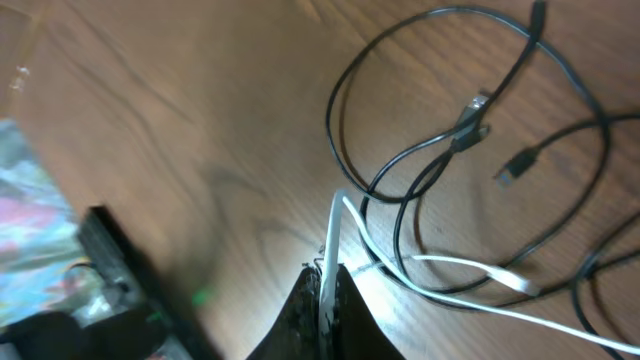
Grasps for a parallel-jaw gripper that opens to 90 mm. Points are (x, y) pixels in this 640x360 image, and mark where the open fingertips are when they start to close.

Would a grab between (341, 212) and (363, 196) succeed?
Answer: Yes

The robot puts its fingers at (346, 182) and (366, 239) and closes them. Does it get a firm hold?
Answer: Yes

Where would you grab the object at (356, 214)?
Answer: [[355, 233], [359, 188]]

